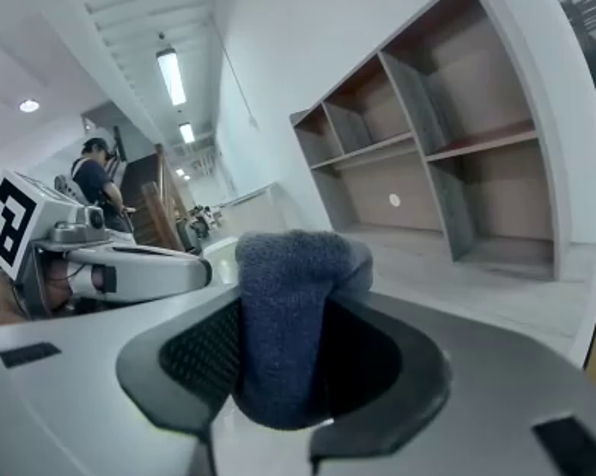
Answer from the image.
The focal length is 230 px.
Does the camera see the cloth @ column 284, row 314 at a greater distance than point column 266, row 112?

no

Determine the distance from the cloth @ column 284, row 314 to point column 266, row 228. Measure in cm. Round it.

That's roughly 179 centimeters.

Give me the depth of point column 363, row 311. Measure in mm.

About 78 millimeters.

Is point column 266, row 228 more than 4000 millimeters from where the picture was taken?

no

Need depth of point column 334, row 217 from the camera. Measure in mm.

1084 millimeters from the camera.

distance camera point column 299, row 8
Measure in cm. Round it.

Depth: 64 centimeters.

